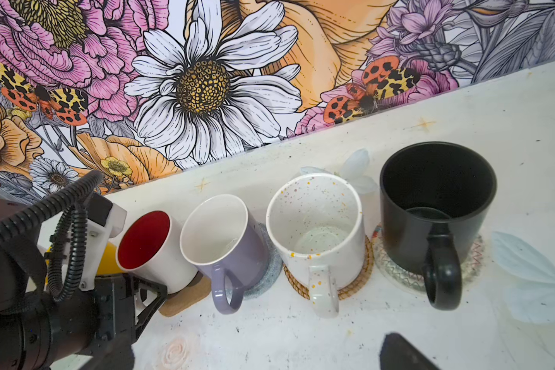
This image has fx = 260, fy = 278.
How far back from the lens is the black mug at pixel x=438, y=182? Roughly 0.250 metres.
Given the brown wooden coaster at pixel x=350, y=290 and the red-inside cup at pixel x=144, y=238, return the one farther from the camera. The red-inside cup is more distant.
